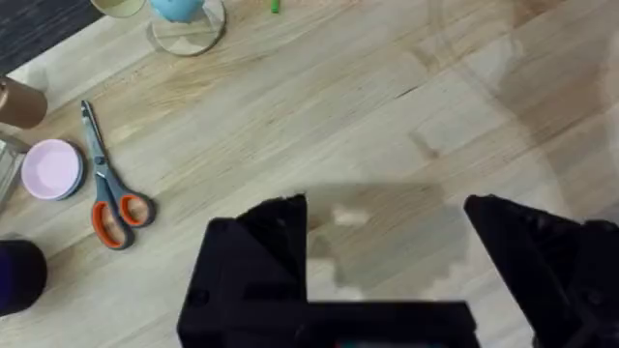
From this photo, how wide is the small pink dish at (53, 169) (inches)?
3.4
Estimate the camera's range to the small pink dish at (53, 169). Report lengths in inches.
18.4
